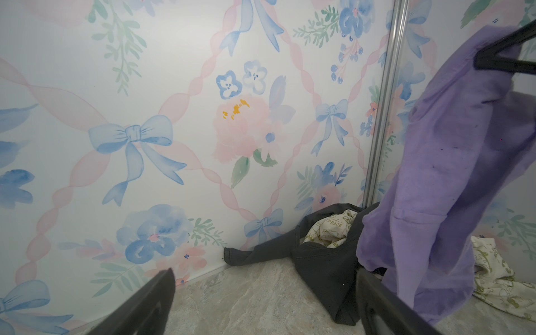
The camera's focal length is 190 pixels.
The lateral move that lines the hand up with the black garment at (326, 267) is 16 cm to the right.
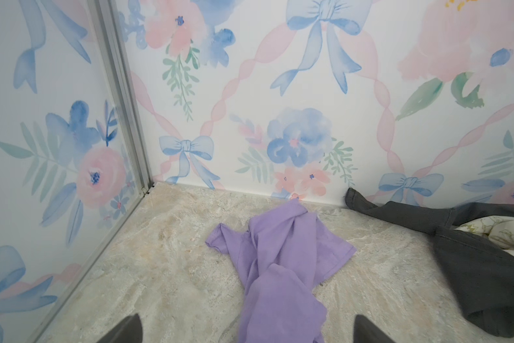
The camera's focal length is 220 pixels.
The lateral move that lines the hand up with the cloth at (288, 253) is 8 cm to the right.
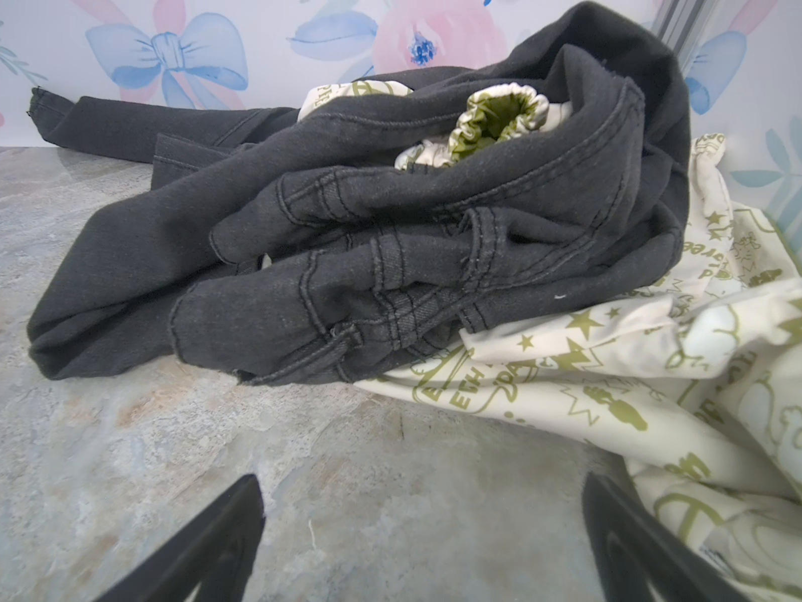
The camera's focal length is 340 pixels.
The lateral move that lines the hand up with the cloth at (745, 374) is 12 cm to the right.
